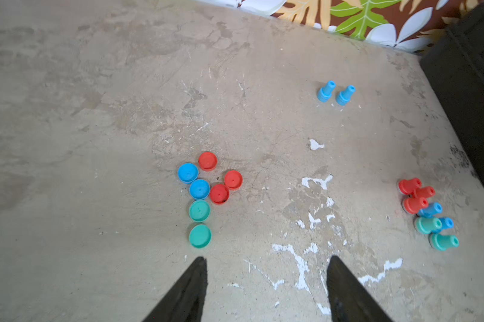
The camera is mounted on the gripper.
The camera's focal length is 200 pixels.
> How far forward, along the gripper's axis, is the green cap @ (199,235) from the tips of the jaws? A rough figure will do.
0.12 metres
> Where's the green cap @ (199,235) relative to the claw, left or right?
Left
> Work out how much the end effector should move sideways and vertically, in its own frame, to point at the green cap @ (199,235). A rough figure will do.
Left by 0.09 metres, down by 0.11 metres
